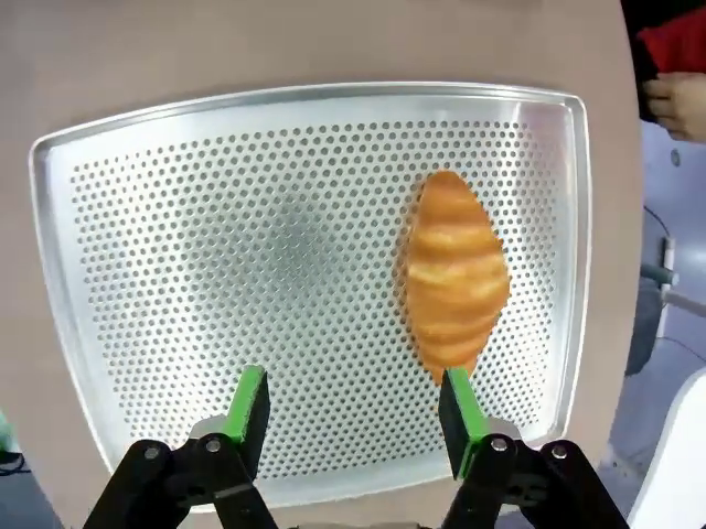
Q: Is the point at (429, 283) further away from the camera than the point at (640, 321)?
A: No
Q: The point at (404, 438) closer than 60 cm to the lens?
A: Yes
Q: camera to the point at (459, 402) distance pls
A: Approximately 12 cm
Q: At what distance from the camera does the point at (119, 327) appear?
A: Approximately 24 cm
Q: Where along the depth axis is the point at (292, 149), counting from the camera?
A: Approximately 24 cm
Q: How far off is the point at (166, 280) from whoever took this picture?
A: Approximately 24 cm
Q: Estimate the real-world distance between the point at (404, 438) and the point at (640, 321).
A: Approximately 98 cm
